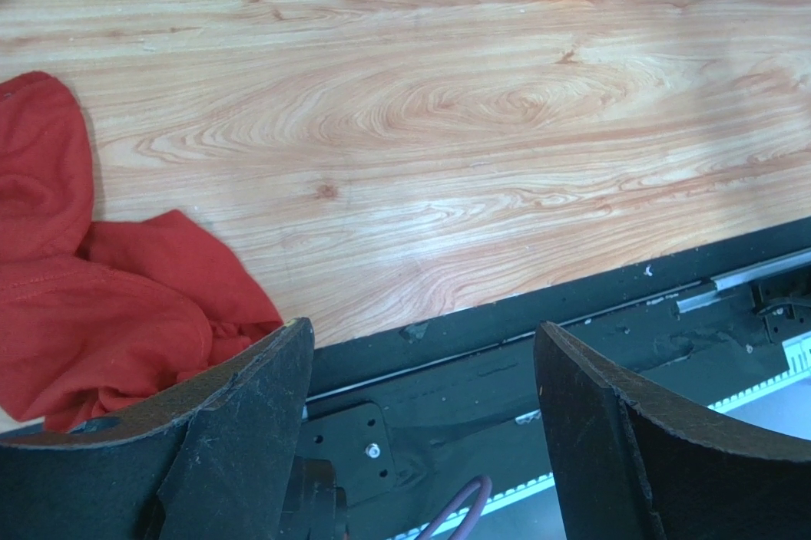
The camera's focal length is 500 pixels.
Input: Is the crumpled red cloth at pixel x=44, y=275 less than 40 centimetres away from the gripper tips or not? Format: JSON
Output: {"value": true}
